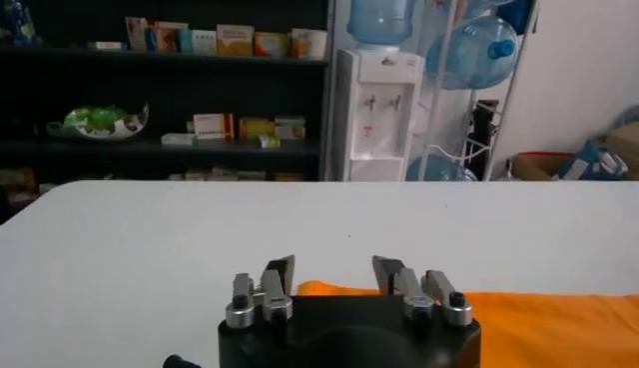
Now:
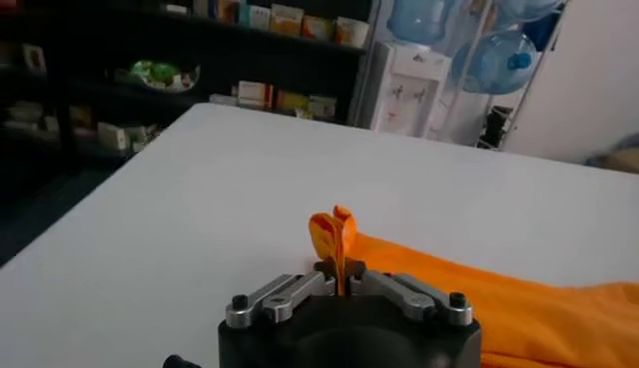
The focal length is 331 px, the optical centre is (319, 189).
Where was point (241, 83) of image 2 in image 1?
[196, 117]
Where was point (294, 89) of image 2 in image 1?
[256, 114]
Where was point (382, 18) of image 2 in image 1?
[341, 23]
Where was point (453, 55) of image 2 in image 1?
[426, 53]
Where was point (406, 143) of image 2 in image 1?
[381, 196]
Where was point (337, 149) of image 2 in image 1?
[269, 236]
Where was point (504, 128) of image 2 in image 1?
[493, 122]
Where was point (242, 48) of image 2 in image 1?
[191, 78]
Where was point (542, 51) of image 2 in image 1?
[523, 34]
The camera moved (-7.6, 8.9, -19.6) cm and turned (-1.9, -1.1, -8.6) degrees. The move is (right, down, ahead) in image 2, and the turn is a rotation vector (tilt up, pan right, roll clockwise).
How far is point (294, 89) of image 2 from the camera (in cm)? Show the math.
In image 1: (256, 114)
Lens distortion: small
With the camera's turn undone = (256, 114) rotated by (1.9, 1.1, 8.6) degrees = (275, 94)
Parallax in x = 275 - 294 = -19 px
Pixels from centre = 275 - 319 = -44 px
Depth = (focal length * move right - pixels from centre * move ahead) / parallax = (331 * (-7.6) - (-44) * (-19.6)) / (-19) = (-2515.6 - 862.4) / (-19) = -3378 / (-19) = 177.8 cm
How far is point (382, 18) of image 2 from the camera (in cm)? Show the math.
In image 1: (341, 23)
Lens distortion: small
With the camera's turn undone = (341, 23) rotated by (1.9, 1.1, 8.6) degrees = (374, 14)
Parallax in x = 374 - 382 = -8 px, too small to triangulate
Depth by eye: about 157.4 cm
